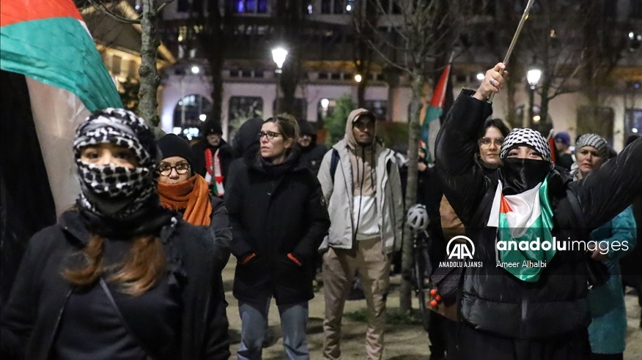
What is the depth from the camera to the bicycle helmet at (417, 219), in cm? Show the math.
Edges: (417, 203), (417, 231)
Real size across the line of sight ≈ 26.6 cm
Size in the image = 231 − 203 = 28 px
Focal length ≈ 820 px
Distance from the camera = focal length × real size ÷ size in the image = 820 × 26.6 ÷ 28 = 779.0 cm
